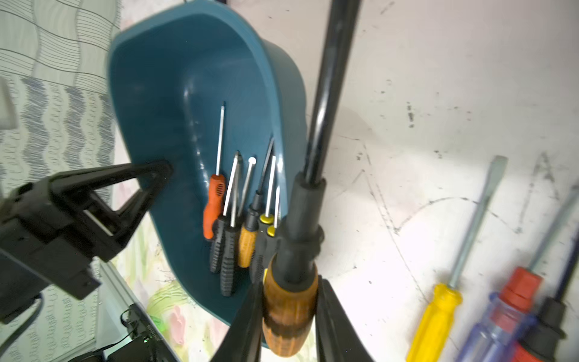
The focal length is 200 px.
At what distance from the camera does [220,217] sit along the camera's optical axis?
0.736ft

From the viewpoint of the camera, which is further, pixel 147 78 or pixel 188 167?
pixel 188 167

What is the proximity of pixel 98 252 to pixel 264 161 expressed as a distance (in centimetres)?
14.4

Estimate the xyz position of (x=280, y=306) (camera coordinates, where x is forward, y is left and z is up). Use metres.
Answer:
(0.072, 0.002, -0.043)

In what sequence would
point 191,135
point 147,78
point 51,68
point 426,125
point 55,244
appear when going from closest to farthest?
point 55,244 → point 426,125 → point 147,78 → point 191,135 → point 51,68

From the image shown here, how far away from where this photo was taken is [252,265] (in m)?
0.216

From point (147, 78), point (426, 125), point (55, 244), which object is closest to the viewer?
point (55, 244)

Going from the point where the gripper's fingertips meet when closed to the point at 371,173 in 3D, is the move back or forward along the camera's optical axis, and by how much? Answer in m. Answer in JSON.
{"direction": "forward", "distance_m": 0.085}

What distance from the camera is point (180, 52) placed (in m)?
0.163

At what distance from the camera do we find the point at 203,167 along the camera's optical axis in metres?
0.237

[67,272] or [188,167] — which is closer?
[67,272]

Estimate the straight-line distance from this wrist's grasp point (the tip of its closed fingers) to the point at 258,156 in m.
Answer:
0.125

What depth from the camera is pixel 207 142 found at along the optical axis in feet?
0.729

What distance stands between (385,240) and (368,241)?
0.014 metres

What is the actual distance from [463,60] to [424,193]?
92 mm

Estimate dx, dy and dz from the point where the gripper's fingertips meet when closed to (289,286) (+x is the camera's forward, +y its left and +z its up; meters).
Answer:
(-0.023, 0.000, 0.015)

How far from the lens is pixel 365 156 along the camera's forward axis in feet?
0.597

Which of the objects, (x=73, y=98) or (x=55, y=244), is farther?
(x=73, y=98)

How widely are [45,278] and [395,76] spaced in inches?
10.85

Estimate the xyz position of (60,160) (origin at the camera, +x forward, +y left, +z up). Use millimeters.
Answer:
(445, 498, 36)

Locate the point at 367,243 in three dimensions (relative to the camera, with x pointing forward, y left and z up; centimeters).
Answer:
(18.4, -7.4, -5.6)

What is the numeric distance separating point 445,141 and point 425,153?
0.048ft

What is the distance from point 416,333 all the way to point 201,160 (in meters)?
0.251

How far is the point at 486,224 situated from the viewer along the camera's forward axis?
14.1cm

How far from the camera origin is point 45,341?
53.6 cm

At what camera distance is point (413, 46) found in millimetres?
158

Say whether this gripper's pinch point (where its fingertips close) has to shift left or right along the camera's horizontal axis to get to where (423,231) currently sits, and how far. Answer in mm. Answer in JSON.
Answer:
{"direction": "right", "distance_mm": 109}
